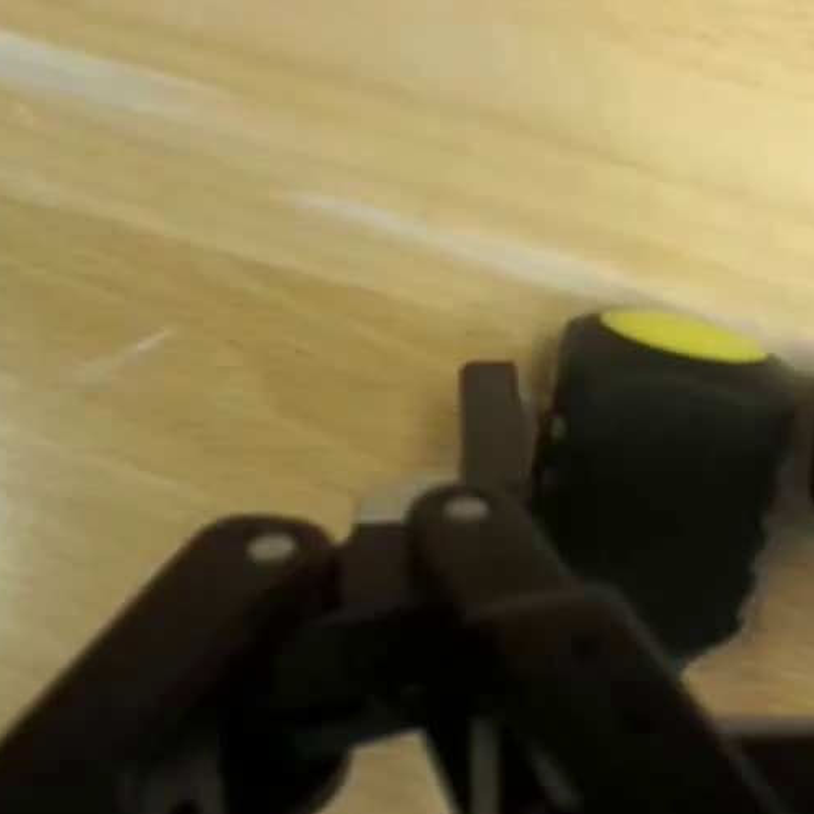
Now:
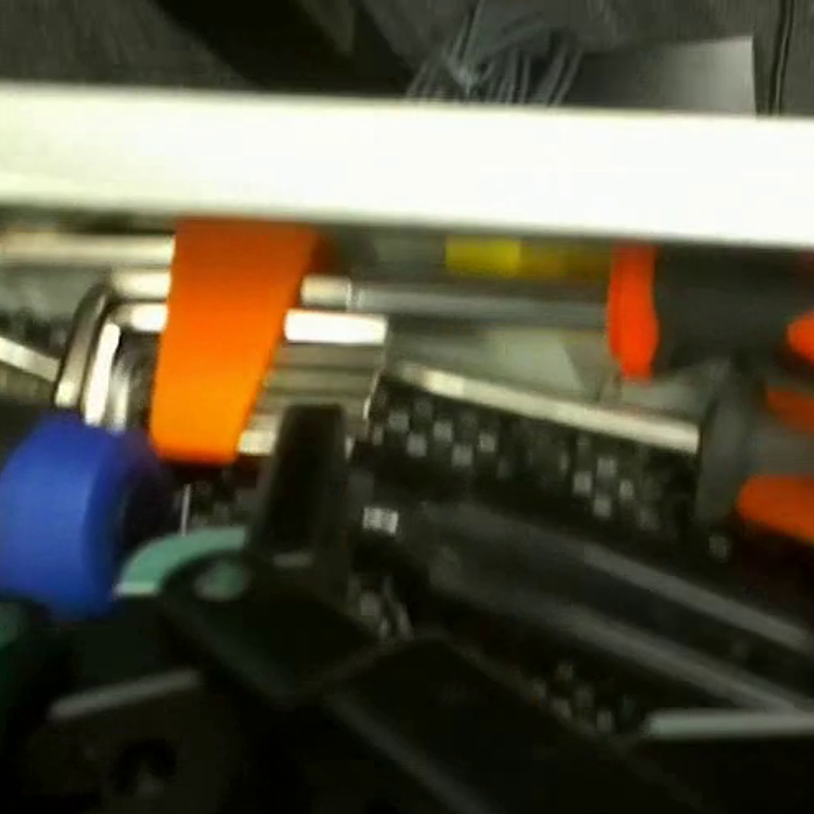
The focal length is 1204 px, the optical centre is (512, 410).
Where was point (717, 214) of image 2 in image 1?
out of view
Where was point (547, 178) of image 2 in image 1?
out of view
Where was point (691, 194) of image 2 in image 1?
out of view
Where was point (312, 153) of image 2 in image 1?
out of view
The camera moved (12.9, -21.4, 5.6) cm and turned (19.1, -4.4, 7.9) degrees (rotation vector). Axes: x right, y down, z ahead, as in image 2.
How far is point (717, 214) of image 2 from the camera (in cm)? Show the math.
In image 1: out of view, so can't triangulate
Estimated depth ≈ 23.0 cm
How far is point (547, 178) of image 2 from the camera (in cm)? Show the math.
In image 1: out of view, so can't triangulate
Estimated depth ≈ 23.7 cm
